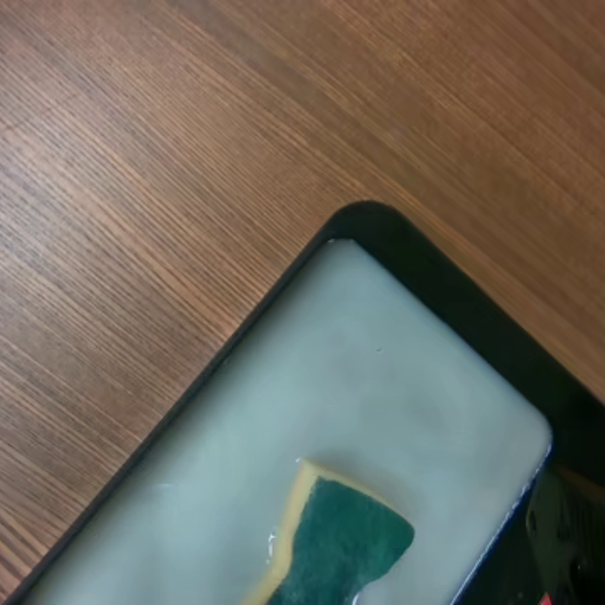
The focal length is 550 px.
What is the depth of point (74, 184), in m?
0.270
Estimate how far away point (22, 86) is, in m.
0.272
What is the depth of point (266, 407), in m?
0.271
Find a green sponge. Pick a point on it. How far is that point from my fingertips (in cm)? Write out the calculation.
Where the fingertips would meet: pixel (254, 497), depth ≈ 9.5 cm
Green sponge: pixel (347, 535), depth ≈ 24.0 cm
Ahead = object depth - fingertip depth = 24.0 - 9.5 = 14.5 cm
Right of the fingertips ≈ 3.9 cm
Down from the fingertips ≈ 6.8 cm
Distance = sqrt(ahead^2 + right^2 + down^2) = sqrt(14.5^2 + 3.9^2 + 6.8^2) = 16.5 cm
